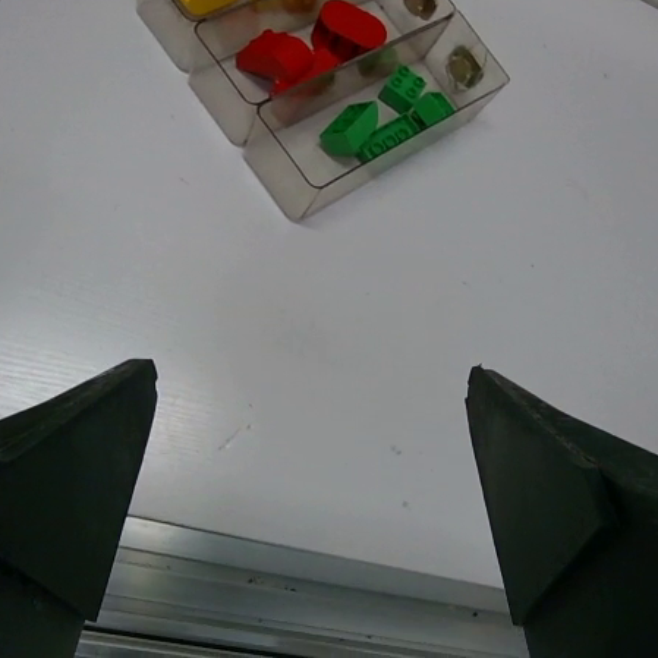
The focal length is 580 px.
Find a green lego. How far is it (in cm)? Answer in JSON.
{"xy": [405, 87], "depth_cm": 52.1}
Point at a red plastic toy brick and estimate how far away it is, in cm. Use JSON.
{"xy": [346, 31], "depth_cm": 50.0}
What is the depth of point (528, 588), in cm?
10.1
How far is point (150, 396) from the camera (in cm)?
14.8
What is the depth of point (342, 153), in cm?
48.8
